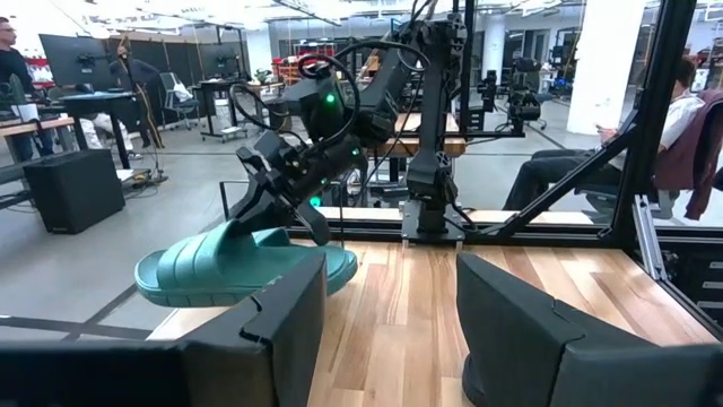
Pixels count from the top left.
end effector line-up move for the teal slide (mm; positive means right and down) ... [-220, 175]
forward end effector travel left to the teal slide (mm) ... 276
